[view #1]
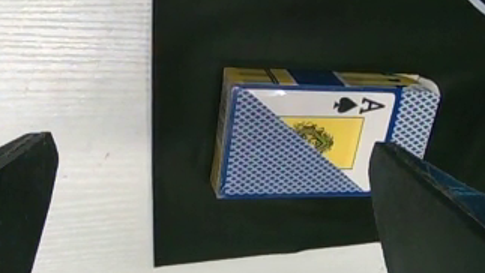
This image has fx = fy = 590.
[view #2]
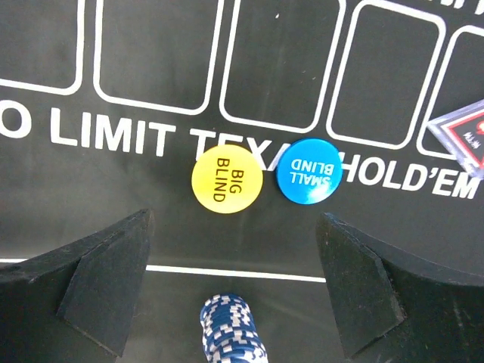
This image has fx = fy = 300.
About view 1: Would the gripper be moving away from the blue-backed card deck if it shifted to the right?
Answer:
nope
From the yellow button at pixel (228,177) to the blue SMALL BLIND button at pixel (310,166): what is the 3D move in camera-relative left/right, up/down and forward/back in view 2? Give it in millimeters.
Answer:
60mm right; 8mm up; 7mm forward
